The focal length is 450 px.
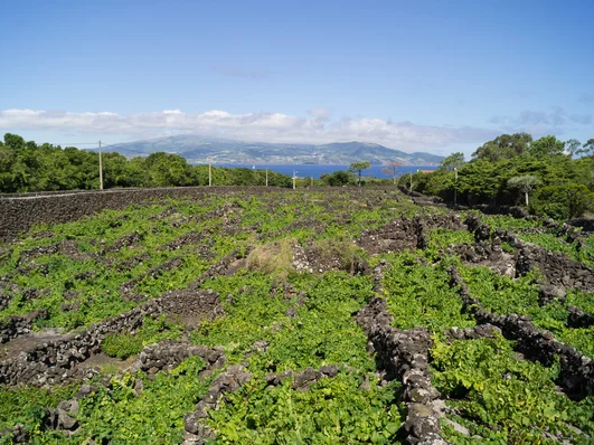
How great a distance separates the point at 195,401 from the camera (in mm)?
11089

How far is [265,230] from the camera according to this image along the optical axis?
32.8 meters

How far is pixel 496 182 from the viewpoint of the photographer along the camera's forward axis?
59.4 meters

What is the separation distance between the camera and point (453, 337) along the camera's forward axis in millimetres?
12771

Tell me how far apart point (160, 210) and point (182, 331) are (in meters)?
25.6

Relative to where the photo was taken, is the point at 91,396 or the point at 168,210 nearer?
the point at 91,396

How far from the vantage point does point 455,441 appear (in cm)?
765

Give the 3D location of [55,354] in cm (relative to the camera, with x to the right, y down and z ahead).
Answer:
(-763, 419, 1387)

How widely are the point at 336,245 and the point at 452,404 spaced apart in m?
16.2

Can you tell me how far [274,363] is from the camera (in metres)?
12.6

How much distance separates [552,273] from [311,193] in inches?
1716

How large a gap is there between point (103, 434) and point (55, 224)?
30409 millimetres

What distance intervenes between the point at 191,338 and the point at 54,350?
4320mm

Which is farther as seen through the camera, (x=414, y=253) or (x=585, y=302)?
(x=414, y=253)

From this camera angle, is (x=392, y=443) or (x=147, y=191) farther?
(x=147, y=191)

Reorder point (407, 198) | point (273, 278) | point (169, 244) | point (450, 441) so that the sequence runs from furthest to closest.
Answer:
point (407, 198), point (169, 244), point (273, 278), point (450, 441)

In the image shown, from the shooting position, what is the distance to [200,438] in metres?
9.33

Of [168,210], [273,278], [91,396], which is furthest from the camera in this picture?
[168,210]

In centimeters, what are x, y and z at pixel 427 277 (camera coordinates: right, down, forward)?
(561, 238, 1937)

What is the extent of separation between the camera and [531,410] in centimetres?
841

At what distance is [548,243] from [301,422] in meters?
18.9

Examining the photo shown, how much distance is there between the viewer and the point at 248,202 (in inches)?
1845

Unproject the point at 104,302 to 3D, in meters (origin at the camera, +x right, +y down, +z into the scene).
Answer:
(-8.06, 3.35, 18.47)
